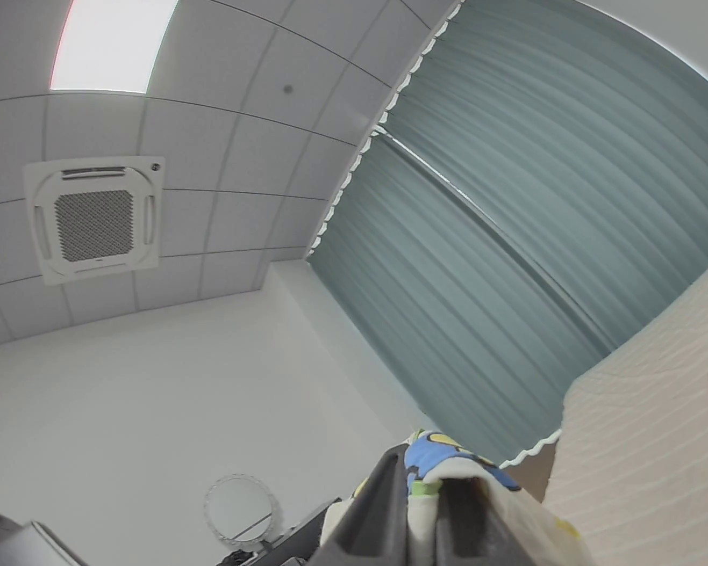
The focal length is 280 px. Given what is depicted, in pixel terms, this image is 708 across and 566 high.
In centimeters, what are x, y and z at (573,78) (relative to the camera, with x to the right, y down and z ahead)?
(131.8, -137.9, 120.7)

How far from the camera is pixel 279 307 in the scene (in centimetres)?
294.2

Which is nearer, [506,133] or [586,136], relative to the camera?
[586,136]

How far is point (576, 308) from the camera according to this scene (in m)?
1.381

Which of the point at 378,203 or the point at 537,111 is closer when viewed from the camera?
the point at 537,111

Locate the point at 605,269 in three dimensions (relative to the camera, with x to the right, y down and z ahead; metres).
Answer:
(1.492, -0.110, 1.246)

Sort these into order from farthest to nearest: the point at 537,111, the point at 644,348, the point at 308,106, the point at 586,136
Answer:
the point at 308,106, the point at 537,111, the point at 586,136, the point at 644,348

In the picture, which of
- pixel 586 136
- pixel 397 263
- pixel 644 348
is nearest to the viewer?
pixel 644 348

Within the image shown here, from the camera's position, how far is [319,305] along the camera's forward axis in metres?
2.856

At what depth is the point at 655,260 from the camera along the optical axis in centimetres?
102.1

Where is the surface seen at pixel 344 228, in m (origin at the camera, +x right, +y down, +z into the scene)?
(-0.103, -0.545, 2.810)

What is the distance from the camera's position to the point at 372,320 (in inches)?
105.33

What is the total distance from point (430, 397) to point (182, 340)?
2.302 m

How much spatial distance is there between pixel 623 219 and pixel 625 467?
145.4 cm

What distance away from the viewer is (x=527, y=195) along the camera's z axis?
1554mm

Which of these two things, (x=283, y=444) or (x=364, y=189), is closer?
(x=283, y=444)

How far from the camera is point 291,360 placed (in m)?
2.681

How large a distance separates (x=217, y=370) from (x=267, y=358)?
473 mm

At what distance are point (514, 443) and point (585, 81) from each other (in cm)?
272.5

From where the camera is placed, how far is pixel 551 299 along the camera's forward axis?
59.70 inches

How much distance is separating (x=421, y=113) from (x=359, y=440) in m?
2.870

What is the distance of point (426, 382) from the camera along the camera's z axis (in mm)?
2323

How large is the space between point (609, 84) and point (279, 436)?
347.0 cm
